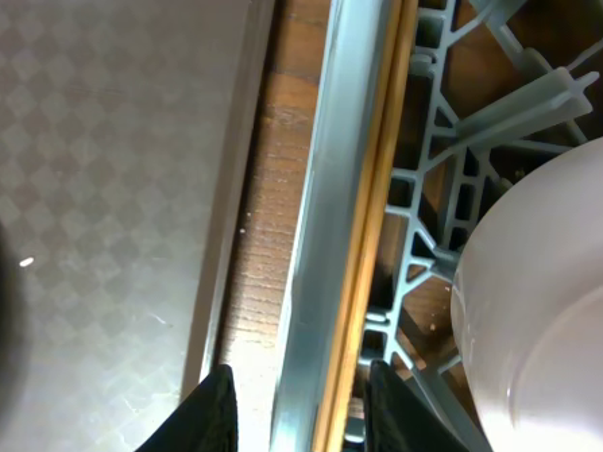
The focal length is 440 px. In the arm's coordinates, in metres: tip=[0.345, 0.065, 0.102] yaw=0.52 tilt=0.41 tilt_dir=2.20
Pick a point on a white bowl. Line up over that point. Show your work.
White bowl: pixel (595, 311)
Where the gripper would land: (295, 379)
Gap right in the picture ≈ 0.063 m
Gap up in the picture ≈ 0.021 m
Picture right, in the arm's axes = (cos(yaw), sin(yaw)) = (cos(0.52), sin(0.52)) = (0.868, 0.497)
Picture up, in the arm's axes = (-sin(yaw), cos(yaw)) = (-0.497, 0.868)
Move = gap right × picture right + gap up × picture up = 0.063 × (0.868, 0.497) + 0.021 × (-0.497, 0.868) = (0.044, 0.050) m
New position = tip + move = (0.345, 0.065) + (0.044, 0.050) = (0.389, 0.115) m
Length of the move = √(0.044² + 0.050²) = 0.067 m
Lined up to begin with (within 0.02 m)? 0.067 ≥ 0.02, so no
